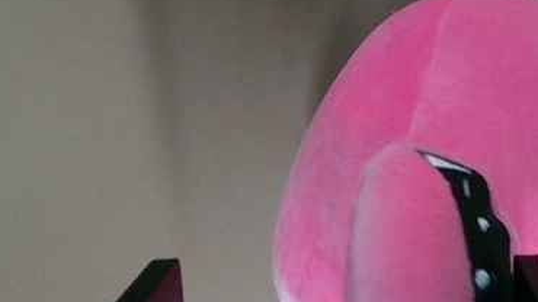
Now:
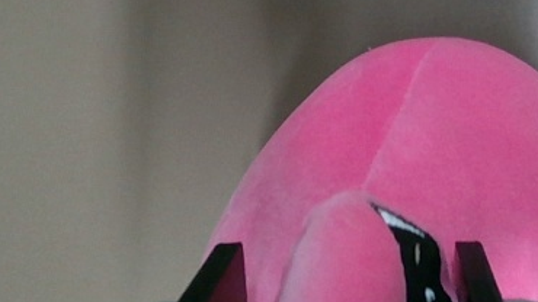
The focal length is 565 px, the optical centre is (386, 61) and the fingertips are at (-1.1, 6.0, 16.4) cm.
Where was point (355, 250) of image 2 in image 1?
[410, 192]
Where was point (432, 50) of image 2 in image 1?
[453, 2]
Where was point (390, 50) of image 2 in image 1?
[413, 10]
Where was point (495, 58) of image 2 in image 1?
[514, 1]
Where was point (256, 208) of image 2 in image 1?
[315, 174]
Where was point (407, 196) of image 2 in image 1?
[450, 140]
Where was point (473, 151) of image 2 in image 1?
[505, 90]
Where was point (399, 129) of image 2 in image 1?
[433, 82]
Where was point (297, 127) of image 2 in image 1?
[339, 95]
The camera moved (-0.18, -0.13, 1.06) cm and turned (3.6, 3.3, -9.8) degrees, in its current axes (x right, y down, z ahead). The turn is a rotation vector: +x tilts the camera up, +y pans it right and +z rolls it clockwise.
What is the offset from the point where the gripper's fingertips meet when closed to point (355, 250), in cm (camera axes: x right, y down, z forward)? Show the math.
Match in image 1: (410, 192)
Lens distortion: small
Without the rotation = (410, 192) rotated by (-3.6, -3.3, 9.8) degrees = (352, 229)
Disparity in y = 229 - 250 = -21 px
Pixels from centre = 229 - 61 = 168 px
Depth = (focal length * move down - pixels from centre * move ahead) / disparity = (565 * (-0.13) - 168 * 1.06) / (-21) = (-73.45 - 178.08) / (-21) = -251.53 / (-21) = 12.0 cm
Right of the camera = (x - centre x) * depth / focal length = (355 - 386) * 12.0 / 565 = -0.7 cm
Down from the camera = (y - centre y) * depth / focal length = (250 - 61) * 12.0 / 565 = 4.0 cm
From the fingertips = (right, down, depth) - fingertips = (-0.7, 4.0, 12.0) - (-1.1, 6.0, 16.4) = (0.4, -2.0, -4.4) cm
Between the fingers? no
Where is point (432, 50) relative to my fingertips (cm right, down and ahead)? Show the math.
Match in image 1: (453, 2)
Lens distortion: small
Without the rotation = (453, 2) rotated by (-3.6, -3.3, 9.8) degrees = (426, 47)
Disparity in x = 426 - 432 = -6 px, too small to triangulate
Estimated depth ~ 20.5 cm
Right of the camera = (x - centre x) * depth / focal length = (432 - 386) * 20.5 / 565 = 1.7 cm
Down from the camera = (y - centre y) * depth / focal length = (50 - 61) * 20.5 / 565 = -0.4 cm
From the fingertips = (right, down, depth) - fingertips = (1.7, -0.4, 20.5) - (-1.1, 6.0, 16.4) = (2.8, -6.4, 4.1) cm
Between the fingers? no
